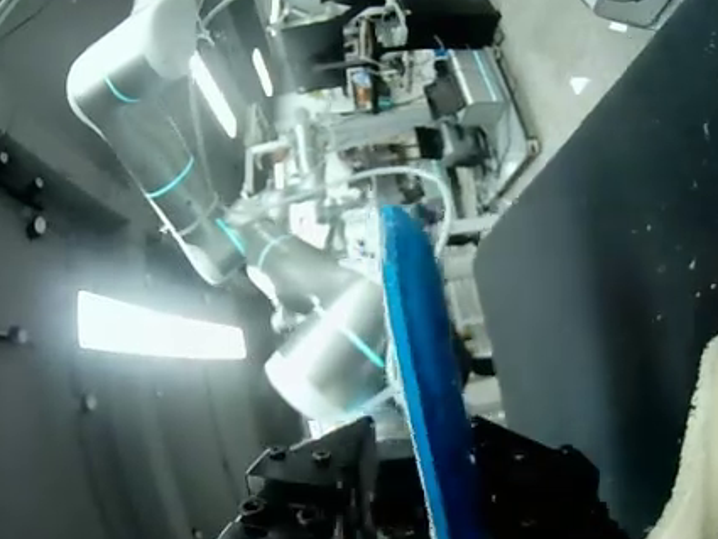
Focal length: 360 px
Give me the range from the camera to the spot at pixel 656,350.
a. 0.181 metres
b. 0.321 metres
a
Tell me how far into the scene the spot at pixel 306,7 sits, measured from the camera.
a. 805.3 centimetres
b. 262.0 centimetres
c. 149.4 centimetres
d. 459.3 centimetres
d
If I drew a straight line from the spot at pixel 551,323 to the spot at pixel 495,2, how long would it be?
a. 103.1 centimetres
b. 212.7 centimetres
b
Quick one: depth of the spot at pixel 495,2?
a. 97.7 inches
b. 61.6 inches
b
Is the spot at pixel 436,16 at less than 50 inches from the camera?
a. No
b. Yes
a
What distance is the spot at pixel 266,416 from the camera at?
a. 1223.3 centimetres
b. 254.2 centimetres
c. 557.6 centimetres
c
